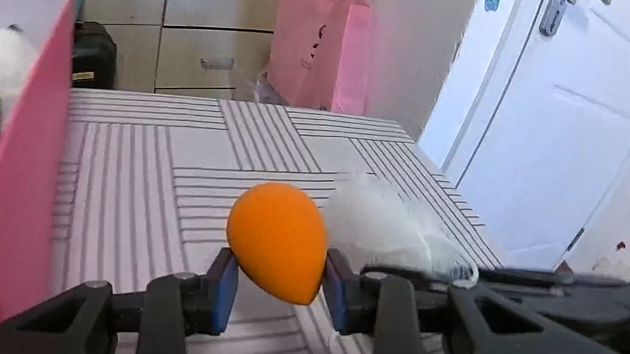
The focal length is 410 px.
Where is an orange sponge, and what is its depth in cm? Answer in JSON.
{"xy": [277, 236], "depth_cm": 14.0}
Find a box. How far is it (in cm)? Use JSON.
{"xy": [5, 260], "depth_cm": 10.3}
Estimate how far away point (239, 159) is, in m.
0.334
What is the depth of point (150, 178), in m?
0.285
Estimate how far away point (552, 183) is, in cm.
87.5
